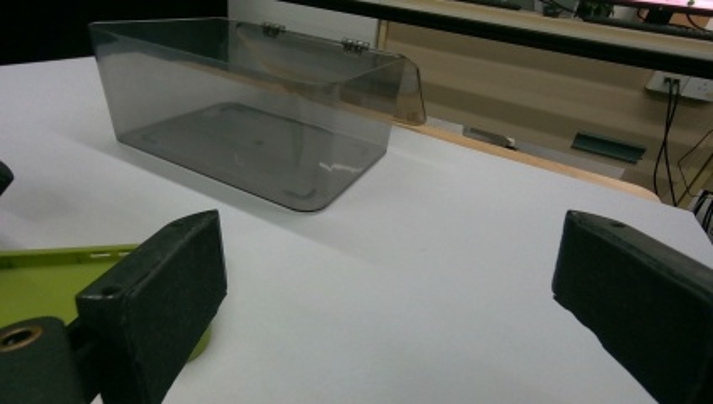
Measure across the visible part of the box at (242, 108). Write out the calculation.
True size: about 25.1 cm
Edges: (103, 81), (386, 137)
Apparent size = sqrt((386 - 103)^2 + (137 - 81)^2) = 288 px
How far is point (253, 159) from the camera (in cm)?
26.9
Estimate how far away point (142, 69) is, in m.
0.280
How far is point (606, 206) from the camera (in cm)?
34.9
